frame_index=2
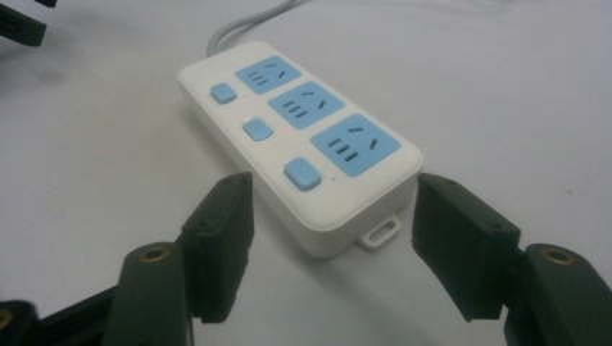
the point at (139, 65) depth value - 10.9 in
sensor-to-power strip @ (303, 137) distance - 6.4 in
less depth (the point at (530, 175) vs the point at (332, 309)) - The point at (332, 309)
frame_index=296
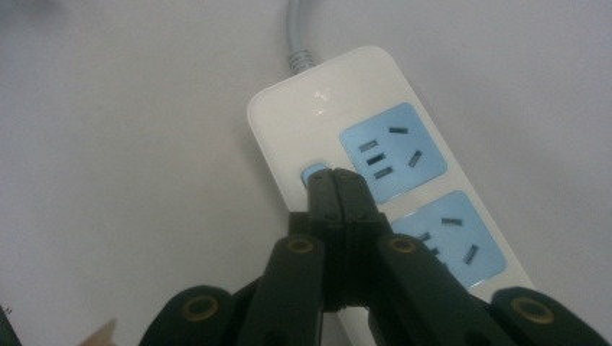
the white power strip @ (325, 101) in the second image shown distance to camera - 5.3 in
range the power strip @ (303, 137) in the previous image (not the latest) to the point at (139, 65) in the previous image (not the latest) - 7.9 in
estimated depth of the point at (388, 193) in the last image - 4.9 in
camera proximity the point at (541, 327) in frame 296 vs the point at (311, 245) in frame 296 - The point at (541, 327) in frame 296
